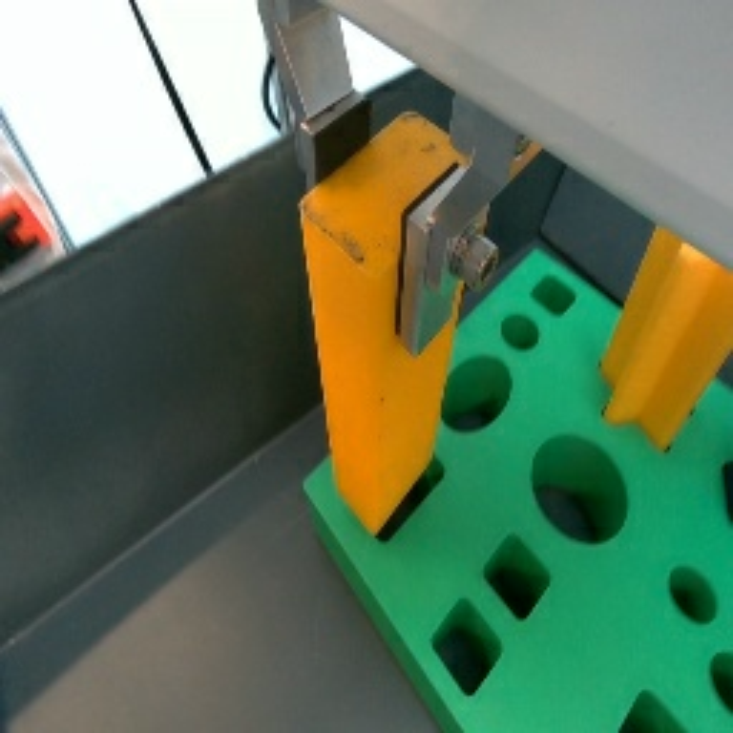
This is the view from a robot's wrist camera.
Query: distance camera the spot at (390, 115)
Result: Looks like 30.6 cm.
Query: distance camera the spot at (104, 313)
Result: Looks like 25.3 cm.
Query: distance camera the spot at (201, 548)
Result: Looks like 30.6 cm.
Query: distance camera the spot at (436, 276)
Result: Looks like 12.3 cm.
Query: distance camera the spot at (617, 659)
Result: Looks like 21.2 cm.
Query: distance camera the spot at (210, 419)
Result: Looks like 31.0 cm.
